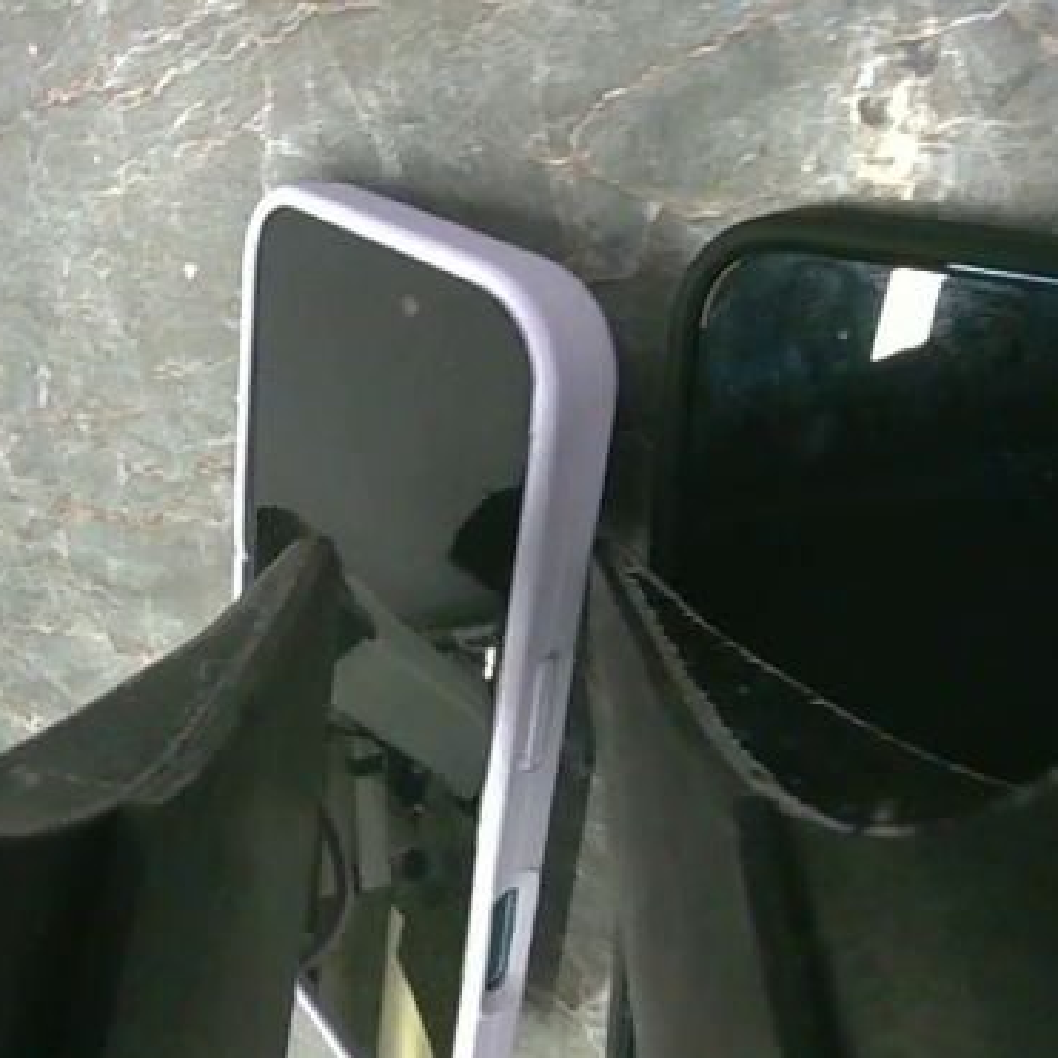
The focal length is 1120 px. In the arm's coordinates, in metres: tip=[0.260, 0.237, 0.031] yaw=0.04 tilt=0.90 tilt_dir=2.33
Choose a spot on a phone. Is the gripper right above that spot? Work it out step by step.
Phone: pixel (429, 366)
Spot straight below the gripper: (462, 566)
Offset right in the image ≈ -0.005 m
Offset up in the image ≈ 0.026 m
Image right, in the arm's axes = (cos(yaw), sin(yaw)) = (cos(0.04), sin(0.04)) = (0.999, 0.040)
Image up, in the arm's axes = (-sin(yaw), cos(yaw)) = (-0.040, 0.999)
Move = offset right × image right + offset up × image up = -0.005 × (0.999, 0.040) + 0.026 × (-0.040, 0.999) = (-0.006, 0.026) m
Target = tip + move = (0.260, 0.237) + (-0.006, 0.026) = (0.254, 0.263) m
Length of the move = √((-0.006)² + 0.026²) = 0.027 m
Lined up (within 0.02 m)? 0.027 ≥ 0.02, so no
